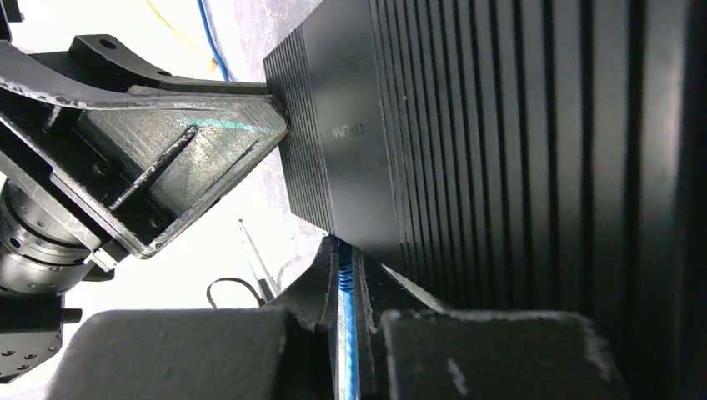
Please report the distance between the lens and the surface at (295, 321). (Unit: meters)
0.039
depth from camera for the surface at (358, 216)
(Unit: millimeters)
104
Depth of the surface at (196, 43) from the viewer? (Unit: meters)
0.572
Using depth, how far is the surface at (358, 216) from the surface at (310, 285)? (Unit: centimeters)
2.5
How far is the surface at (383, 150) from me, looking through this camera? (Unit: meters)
0.084
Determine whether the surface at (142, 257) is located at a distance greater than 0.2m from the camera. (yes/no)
no
